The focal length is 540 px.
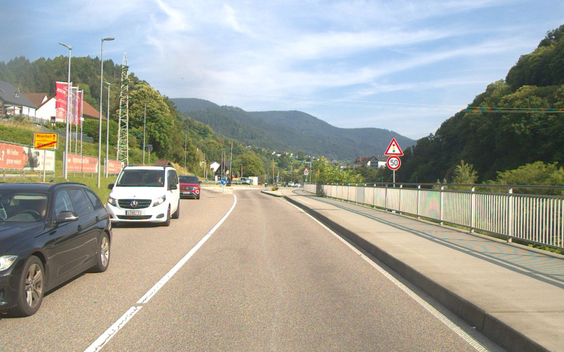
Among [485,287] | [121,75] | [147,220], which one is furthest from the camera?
[121,75]

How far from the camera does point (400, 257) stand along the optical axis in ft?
30.7

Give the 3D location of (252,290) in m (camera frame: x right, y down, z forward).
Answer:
(-0.41, 1.49, 7.34)

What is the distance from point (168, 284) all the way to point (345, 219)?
35.1 feet

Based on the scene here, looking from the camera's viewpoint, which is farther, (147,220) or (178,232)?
(147,220)

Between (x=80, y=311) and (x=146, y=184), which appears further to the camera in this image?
(x=146, y=184)

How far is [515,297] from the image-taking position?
6146mm

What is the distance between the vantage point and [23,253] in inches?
241

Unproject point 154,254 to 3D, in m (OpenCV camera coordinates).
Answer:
(-2.50, 1.47, 10.57)

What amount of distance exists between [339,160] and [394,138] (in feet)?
76.7

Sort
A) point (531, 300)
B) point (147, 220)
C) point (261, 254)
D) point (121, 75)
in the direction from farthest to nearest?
point (121, 75), point (147, 220), point (261, 254), point (531, 300)

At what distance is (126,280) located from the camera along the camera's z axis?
7961 millimetres

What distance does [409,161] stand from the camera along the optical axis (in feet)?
76.3

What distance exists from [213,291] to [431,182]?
1165cm

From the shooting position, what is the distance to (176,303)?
21.3ft

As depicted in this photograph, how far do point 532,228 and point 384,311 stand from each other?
595 cm

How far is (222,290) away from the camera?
735 cm

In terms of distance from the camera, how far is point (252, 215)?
2225cm

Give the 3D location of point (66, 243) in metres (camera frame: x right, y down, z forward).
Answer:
(-2.81, 0.84, 7.04)

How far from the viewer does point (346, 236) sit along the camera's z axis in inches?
569

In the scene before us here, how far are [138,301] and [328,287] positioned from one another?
2.64 metres

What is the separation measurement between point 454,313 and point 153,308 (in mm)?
3487

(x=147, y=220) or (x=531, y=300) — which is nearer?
(x=531, y=300)
